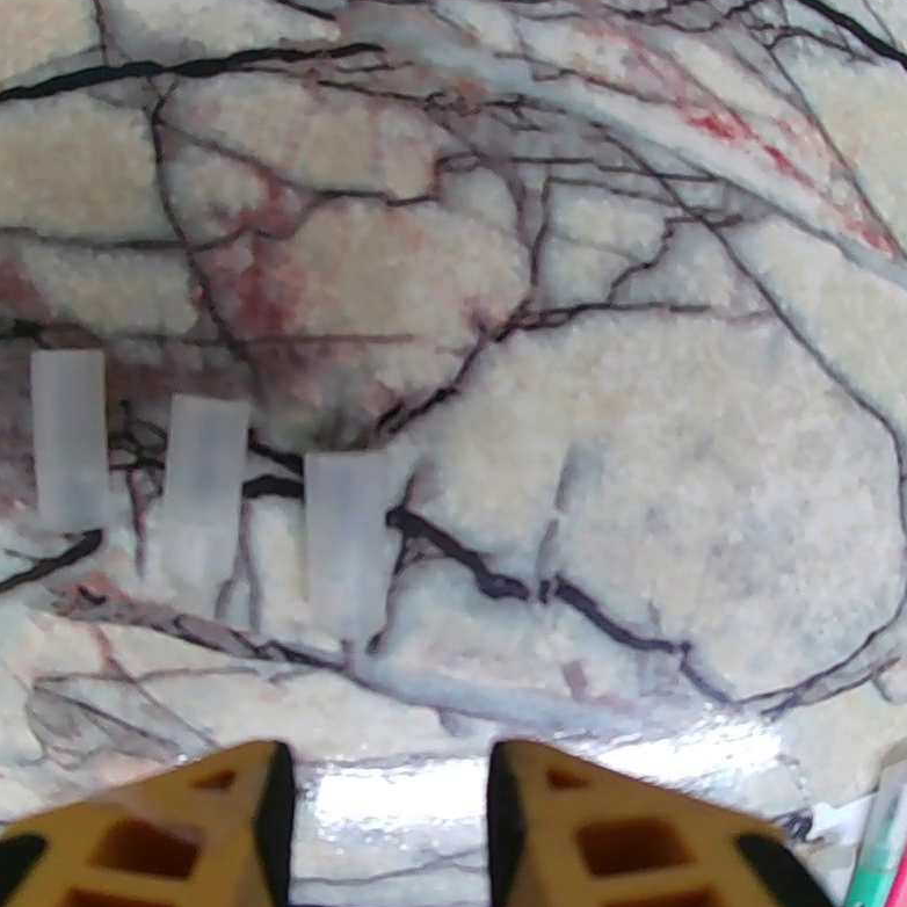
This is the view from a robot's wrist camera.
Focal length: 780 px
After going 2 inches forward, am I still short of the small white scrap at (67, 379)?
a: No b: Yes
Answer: b
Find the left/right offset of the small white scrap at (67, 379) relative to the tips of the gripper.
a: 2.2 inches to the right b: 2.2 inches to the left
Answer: b
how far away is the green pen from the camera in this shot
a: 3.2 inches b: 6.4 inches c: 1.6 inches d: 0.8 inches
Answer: b
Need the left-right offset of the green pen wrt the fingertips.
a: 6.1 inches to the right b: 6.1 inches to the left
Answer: a
